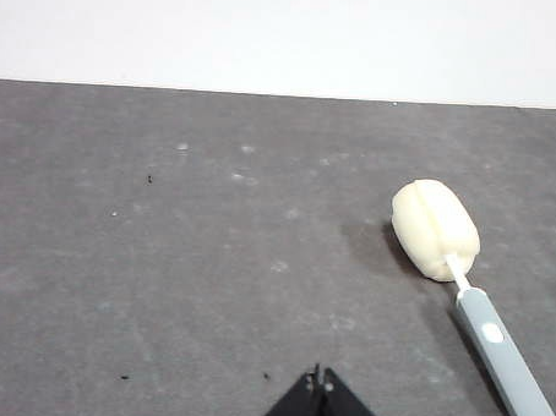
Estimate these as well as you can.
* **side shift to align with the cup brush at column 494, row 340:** Right by 101 millimetres.
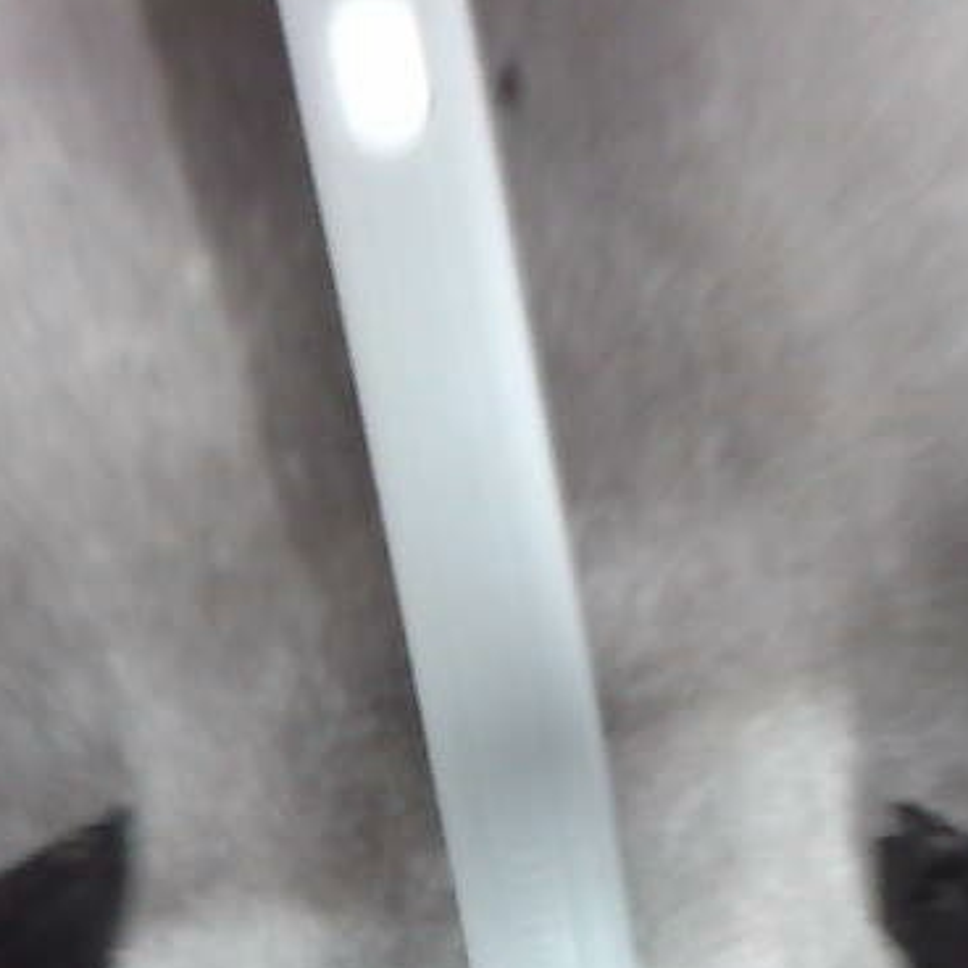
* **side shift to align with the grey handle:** Left by 4 millimetres.
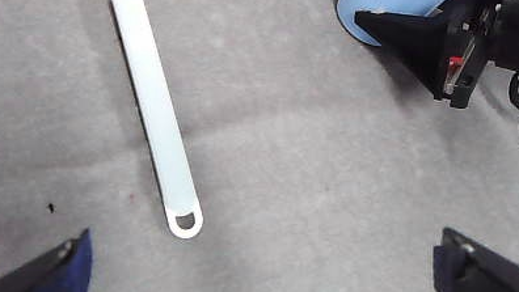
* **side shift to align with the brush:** Left by 73 millimetres.
